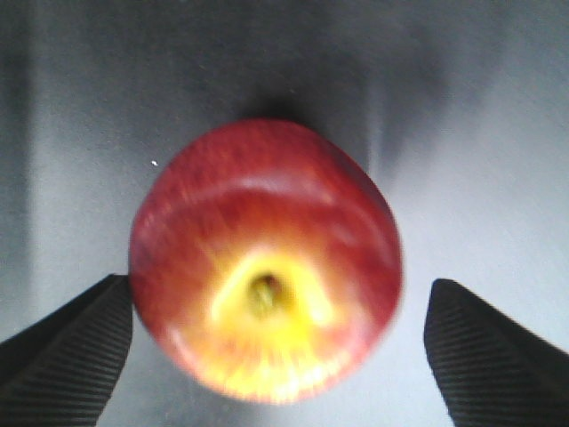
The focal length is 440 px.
Q: sideways + vertical offset from gripper axis to the apple at (265, 255)
A: 0.6 cm left and 2.0 cm up
